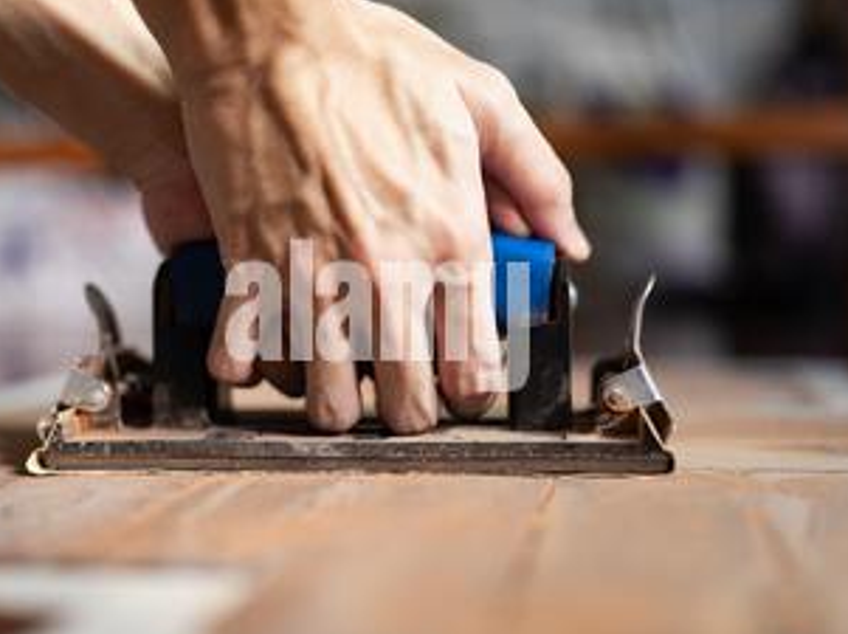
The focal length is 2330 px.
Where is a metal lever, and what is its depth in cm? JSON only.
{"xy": [632, 384], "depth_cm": 73.8}
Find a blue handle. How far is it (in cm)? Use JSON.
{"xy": [505, 252], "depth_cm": 74.0}
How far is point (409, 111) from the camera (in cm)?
71.7
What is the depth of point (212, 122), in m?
0.721
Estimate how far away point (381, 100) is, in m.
0.714
